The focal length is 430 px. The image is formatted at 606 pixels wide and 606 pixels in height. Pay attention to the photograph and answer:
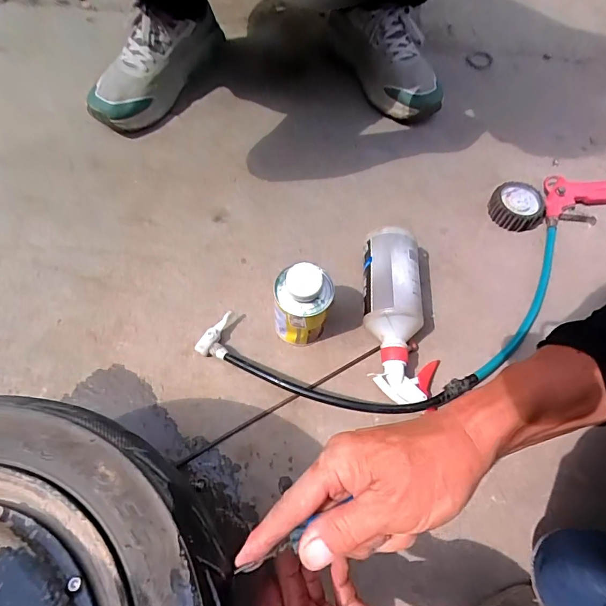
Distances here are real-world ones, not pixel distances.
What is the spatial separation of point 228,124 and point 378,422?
0.502 m

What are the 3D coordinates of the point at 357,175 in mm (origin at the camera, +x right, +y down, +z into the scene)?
(84, -195, 652)

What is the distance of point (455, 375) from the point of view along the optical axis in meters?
0.512

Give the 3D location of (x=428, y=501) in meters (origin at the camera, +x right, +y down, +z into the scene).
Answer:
(0.072, 0.114, 0.245)

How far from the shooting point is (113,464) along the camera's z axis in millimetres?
273

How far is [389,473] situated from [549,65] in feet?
3.016

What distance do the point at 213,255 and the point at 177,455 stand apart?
0.841ft

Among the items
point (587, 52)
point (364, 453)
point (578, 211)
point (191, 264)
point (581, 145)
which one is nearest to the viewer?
point (364, 453)

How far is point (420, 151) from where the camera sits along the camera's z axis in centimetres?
68.8

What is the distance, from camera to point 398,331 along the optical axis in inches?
19.02

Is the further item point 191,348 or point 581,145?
point 581,145

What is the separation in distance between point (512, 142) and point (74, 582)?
2.558ft

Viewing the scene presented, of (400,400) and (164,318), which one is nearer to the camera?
(400,400)

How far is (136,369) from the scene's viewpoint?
0.500 meters

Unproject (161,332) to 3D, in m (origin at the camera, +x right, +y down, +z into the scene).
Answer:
(-0.171, 0.035, 0.518)

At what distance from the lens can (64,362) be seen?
1.626 ft

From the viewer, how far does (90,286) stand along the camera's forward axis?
541 mm

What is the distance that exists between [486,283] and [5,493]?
22.04 inches

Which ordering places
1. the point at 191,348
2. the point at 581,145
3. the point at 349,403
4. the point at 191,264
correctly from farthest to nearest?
the point at 581,145
the point at 191,264
the point at 191,348
the point at 349,403

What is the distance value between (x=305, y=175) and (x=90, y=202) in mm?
310

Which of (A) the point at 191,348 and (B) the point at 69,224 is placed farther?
(B) the point at 69,224

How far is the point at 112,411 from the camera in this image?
477mm

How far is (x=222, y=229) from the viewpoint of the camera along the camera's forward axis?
1.919 feet
